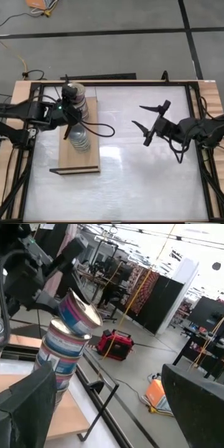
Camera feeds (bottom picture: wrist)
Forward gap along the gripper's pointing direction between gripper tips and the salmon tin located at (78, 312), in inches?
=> 9.8 inches
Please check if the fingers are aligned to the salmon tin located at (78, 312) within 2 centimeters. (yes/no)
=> no
